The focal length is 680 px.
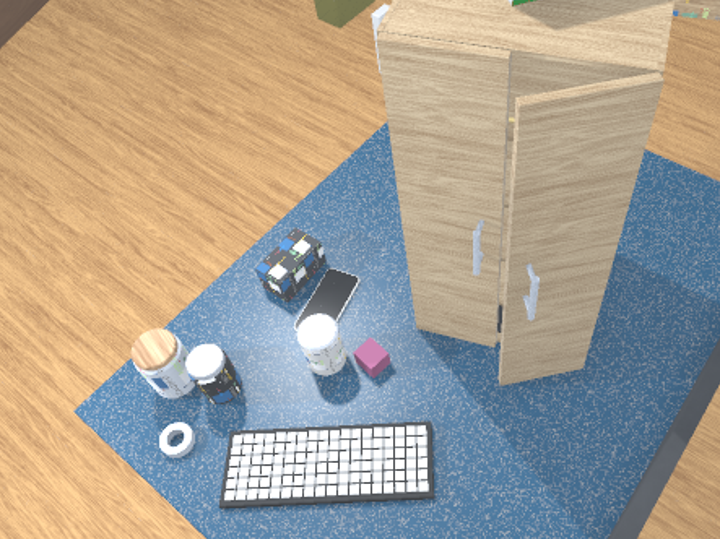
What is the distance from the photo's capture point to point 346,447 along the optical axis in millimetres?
1192

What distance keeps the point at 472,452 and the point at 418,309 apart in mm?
268

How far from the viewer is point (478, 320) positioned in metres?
1.210

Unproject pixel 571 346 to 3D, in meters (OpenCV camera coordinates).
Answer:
(0.363, 0.133, 1.141)

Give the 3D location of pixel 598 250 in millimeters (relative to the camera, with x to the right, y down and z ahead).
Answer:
(332, -25, 913)

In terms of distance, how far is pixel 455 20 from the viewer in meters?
0.768

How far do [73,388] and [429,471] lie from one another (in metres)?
1.579

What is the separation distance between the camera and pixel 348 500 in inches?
45.09

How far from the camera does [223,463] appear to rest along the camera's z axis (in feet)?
4.027

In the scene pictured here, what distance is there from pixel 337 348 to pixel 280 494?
10.20 inches

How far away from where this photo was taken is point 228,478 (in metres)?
1.197

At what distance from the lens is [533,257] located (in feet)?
2.965

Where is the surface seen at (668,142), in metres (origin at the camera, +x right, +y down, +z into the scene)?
(1.235, -0.509, 2.585)

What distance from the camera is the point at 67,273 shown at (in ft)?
8.581

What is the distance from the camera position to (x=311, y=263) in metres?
1.397
